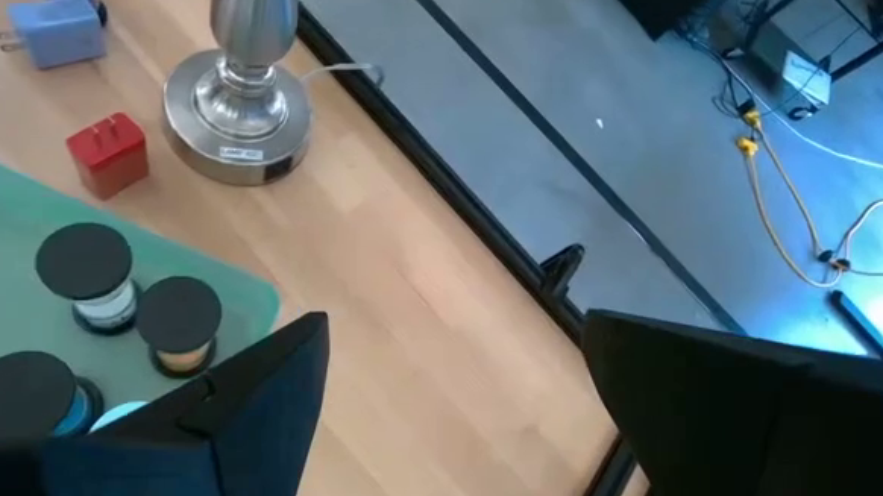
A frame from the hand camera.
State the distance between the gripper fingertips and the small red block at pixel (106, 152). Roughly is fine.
I estimate 35 centimetres.
